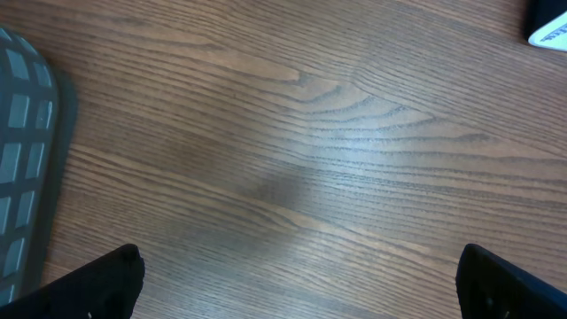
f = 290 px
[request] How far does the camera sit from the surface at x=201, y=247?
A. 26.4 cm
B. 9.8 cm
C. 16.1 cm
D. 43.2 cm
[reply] A. 26.4 cm
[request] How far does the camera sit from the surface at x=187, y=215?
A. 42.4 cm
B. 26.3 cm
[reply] B. 26.3 cm
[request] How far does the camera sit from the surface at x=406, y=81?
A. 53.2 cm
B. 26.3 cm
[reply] B. 26.3 cm
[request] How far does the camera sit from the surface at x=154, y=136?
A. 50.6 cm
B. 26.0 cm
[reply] B. 26.0 cm
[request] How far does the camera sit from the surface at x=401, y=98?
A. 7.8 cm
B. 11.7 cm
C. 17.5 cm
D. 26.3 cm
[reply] D. 26.3 cm
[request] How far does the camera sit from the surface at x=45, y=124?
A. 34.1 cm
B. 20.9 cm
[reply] B. 20.9 cm
